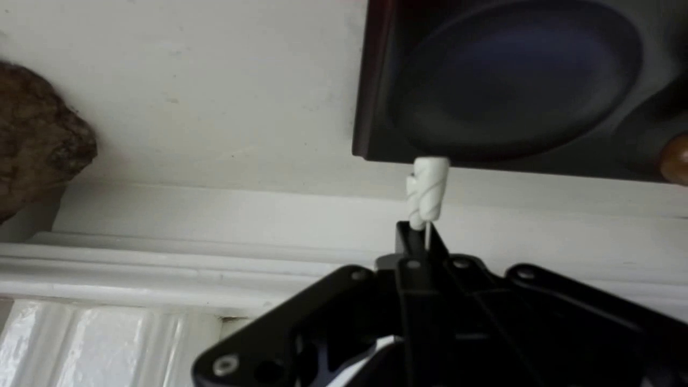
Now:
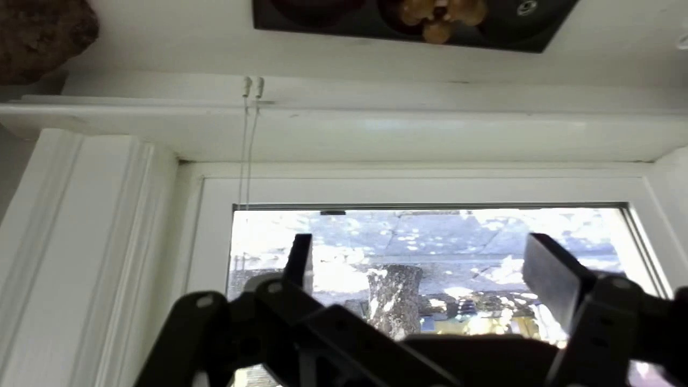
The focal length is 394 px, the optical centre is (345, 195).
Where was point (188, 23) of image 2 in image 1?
[242, 139]
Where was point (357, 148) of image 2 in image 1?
hidden
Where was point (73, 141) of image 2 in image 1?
[59, 318]
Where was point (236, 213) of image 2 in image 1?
out of view
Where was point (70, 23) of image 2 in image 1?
[41, 152]
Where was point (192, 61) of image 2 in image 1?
[247, 176]
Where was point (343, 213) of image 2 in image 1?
out of view
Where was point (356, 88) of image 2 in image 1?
[510, 226]
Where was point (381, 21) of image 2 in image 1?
[607, 160]
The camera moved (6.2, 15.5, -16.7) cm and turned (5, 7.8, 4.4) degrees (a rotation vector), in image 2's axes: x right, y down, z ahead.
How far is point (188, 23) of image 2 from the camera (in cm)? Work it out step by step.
Match in image 1: (242, 139)
Lens distortion: small
Without the rotation = (242, 139) rotated by (-5, -7.8, -4.4) degrees = (180, 182)
Shift in y = 182 - 23 = 159 px
Pixels from centre = 182 - 195 = -13 px
Depth = (focal length * move down - pixels from centre * move ahead) / shift = (394 * 15.5 - (-13) * (-16.7)) / 159 = (6107 - 217.1) / 159 = 5889.9 / 159 = 37.0 cm
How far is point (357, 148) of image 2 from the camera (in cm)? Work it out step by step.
Match in image 1: hidden, so can't triangulate
Depth ~ 44.2 cm
